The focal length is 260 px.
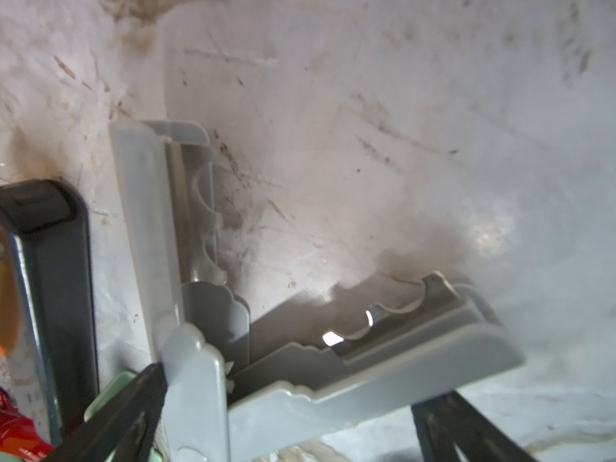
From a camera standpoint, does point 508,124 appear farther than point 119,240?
No

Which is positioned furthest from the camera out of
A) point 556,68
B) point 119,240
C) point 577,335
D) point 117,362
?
point 117,362

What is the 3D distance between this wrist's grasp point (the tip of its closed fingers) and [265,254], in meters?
0.043

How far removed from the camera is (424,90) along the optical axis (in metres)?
0.072

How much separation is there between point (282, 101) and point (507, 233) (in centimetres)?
7.6

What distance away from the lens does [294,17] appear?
0.230 feet

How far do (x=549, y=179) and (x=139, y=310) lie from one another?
0.163 meters

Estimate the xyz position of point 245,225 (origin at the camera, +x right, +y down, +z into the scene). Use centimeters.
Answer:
(-2.4, -0.2, 9.5)

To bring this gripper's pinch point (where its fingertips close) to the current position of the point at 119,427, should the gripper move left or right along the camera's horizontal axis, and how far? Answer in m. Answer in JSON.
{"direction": "left", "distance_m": 0.044}

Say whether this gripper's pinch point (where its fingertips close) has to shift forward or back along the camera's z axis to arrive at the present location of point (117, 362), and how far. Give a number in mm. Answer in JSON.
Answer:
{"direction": "forward", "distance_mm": 46}

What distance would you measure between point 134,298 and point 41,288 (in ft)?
0.112

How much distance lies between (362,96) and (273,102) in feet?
0.086

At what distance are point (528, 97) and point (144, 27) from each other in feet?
0.362

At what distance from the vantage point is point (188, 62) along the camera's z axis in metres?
0.079

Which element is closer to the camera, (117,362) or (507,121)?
(507,121)

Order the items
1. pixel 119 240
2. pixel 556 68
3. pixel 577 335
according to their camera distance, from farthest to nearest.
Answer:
pixel 119 240 > pixel 577 335 > pixel 556 68

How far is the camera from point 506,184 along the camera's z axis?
0.076 meters

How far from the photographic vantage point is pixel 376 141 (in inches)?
3.06

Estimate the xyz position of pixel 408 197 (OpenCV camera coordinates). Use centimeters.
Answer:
(3.0, -1.0, 8.2)

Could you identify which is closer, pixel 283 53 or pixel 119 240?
pixel 283 53

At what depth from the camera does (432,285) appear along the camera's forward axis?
3.49 inches

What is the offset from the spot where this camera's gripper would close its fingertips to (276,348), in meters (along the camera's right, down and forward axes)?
(-0.007, -0.002, 0.018)

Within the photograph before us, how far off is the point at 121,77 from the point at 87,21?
0.059ft

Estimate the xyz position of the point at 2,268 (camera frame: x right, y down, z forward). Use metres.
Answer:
(-0.116, 0.013, 0.089)

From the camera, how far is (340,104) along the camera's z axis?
0.076 meters

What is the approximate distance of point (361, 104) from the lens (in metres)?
0.075

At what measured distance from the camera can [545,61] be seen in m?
0.066
